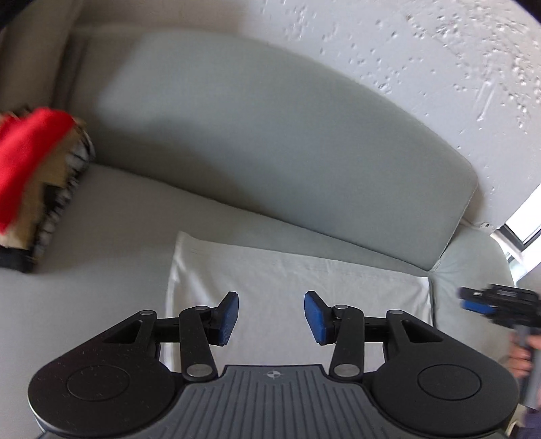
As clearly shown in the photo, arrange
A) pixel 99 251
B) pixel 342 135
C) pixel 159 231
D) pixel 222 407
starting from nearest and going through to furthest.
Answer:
pixel 222 407 → pixel 99 251 → pixel 159 231 → pixel 342 135

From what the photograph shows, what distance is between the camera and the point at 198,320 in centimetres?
8.7

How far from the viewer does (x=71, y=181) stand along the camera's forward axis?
11.54 inches

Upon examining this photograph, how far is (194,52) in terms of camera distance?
329 millimetres

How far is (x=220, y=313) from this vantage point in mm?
103

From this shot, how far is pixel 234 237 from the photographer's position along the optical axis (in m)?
0.361

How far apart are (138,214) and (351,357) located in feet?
1.144

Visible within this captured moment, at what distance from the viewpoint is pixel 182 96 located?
1.175 ft

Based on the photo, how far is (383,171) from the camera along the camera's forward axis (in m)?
0.407

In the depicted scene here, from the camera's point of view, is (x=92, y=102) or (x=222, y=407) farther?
(x=92, y=102)

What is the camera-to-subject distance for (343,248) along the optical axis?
42.9 centimetres

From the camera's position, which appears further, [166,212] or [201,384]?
[166,212]

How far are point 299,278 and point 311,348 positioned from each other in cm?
10.3

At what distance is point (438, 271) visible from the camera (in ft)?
1.551

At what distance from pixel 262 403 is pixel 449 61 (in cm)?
60.2

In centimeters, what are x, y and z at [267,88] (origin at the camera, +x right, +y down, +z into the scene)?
(-1.0, -24.0, 35.6)

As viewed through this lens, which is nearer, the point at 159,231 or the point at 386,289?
the point at 159,231

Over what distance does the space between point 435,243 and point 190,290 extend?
493 millimetres

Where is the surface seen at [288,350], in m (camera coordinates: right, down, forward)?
(0.017, 0.136, 0.282)

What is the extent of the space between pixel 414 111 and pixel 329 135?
23.8 cm

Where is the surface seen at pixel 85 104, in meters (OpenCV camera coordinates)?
(-0.375, -0.264, 0.339)

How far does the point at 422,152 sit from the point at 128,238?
505 millimetres

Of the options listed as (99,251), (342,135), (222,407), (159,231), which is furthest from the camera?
(342,135)
